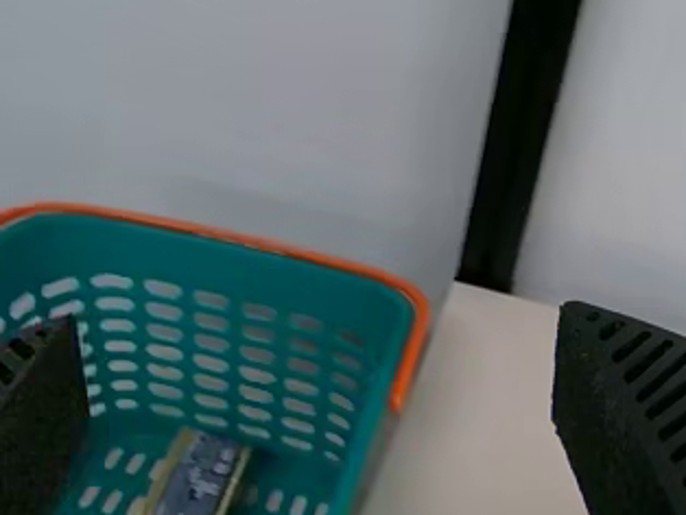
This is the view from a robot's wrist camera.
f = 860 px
What's the depth of the spot at pixel [182, 310] in this frame? I need it in cm. Answer: 53.9 cm.
Work out how far the spot at pixel [14, 234] is from the camera's viewpoint. I need it in cm. Answer: 49.1 cm.
Tell me the distance from the viewpoint to the spot at pixel [632, 225]. I need it in cm. Answer: 55.7 cm.
Say the depth of the spot at pixel [213, 90]. I need it in cm. Answer: 60.6 cm.
